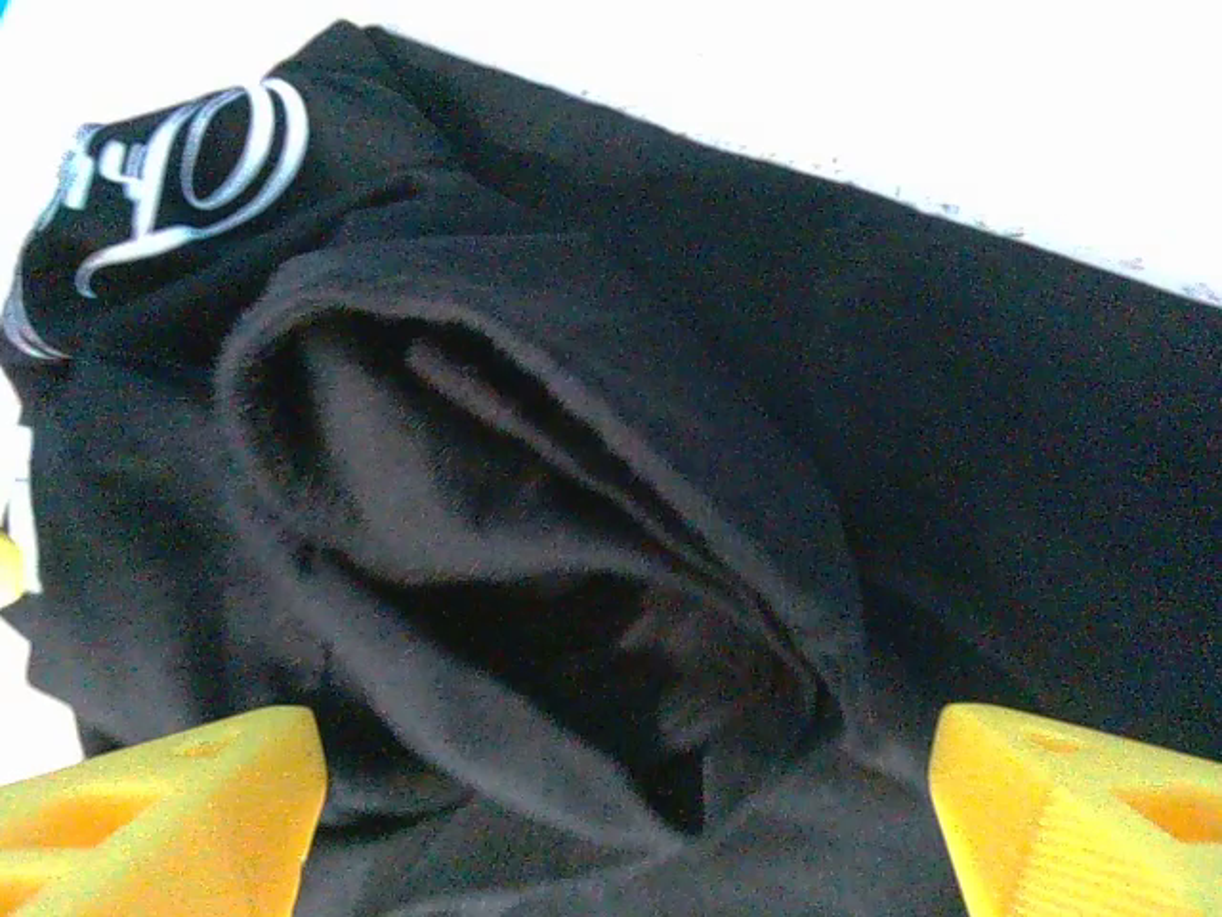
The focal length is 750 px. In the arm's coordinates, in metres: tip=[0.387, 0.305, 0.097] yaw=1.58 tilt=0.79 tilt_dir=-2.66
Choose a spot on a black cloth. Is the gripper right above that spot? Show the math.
Black cloth: at (816, 507)
Going straight down, the gripper lands at: (725, 713)
Gap right in the picture ≈ 0.018 m
Gap up in the picture ≈ 0.035 m
Picture right, in the arm's axes = (cos(yaw), sin(yaw)) = (cos(1.58), sin(1.58)) = (-0.009, 1.000)
Picture up, in the arm's axes = (-sin(yaw), cos(yaw)) = (-1.000, -0.009)
Move = gap right × picture right + gap up × picture up = 0.018 × (-0.009, 1.000) + 0.035 × (-1.000, -0.009) = (-0.035, 0.018) m
New position = tip + move = (0.387, 0.305) + (-0.035, 0.018) = (0.352, 0.323) m
Distance to move = √((-0.035)² + 0.018²) = 0.039 m
Lined up (within 0.02 m)? 0.039 ≥ 0.02, so no
